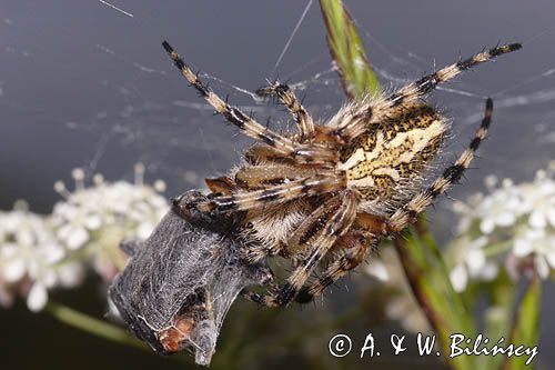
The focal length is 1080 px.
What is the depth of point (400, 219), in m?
0.075
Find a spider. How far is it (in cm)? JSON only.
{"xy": [335, 178], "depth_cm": 7.6}
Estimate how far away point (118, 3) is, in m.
0.075
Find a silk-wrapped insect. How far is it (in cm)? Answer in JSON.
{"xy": [184, 280], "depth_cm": 7.3}
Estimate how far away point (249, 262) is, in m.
0.075
